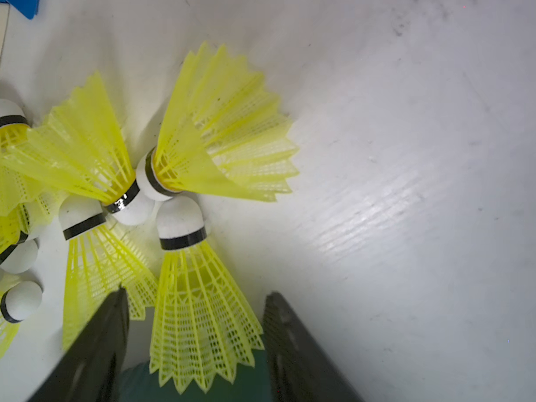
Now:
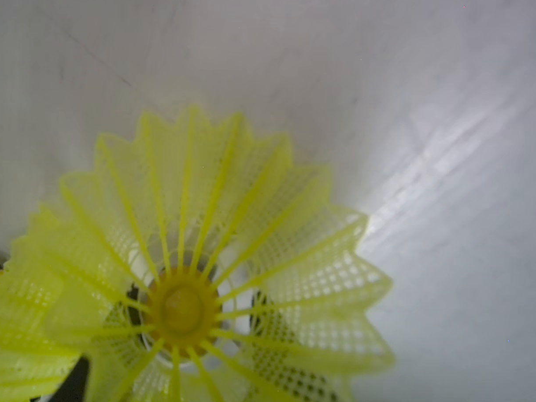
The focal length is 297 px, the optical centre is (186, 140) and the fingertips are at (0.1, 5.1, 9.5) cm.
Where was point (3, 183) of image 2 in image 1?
[63, 55]
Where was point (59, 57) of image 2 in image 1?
out of view
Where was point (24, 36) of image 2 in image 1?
out of view
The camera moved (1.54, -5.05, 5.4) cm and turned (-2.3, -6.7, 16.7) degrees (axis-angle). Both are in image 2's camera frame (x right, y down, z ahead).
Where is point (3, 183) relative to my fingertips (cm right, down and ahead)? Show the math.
Match in image 1: (63, 55)
Lens distortion: small, but non-square pixels can throw off triangulation
Estimated depth ≈ 12.7 cm
Right of the camera = (x - centre x) * depth / focal length = (3 - 186) * 12.7 / 297 = -7.8 cm
Down from the camera = (y - centre y) * depth / focal length = (183 - 140) * 12.7 / 297 = 1.8 cm
Offset = (right, down, depth) - fingertips = (-7.8, 1.8, 12.7) - (0.1, 5.1, 9.5) = (-7.9, -3.3, 3.2) cm
Between the fingers? no
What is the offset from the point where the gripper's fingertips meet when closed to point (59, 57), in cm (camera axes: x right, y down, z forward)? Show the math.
Match in image 1: out of view, so can't triangulate
Estimated depth ≈ 9.0 cm
Right of the camera = (x - centre x) * depth / focal length = (59 - 186) * 9.0 / 297 = -3.8 cm
Down from the camera = (y - centre y) * depth / focal length = (57 - 140) * 9.0 / 297 = -2.5 cm
Offset = (right, down, depth) - fingertips = (-3.8, -2.5, 9.0) - (0.1, 5.1, 9.5) = (-3.9, -7.6, -0.5) cm
Between the fingers? no
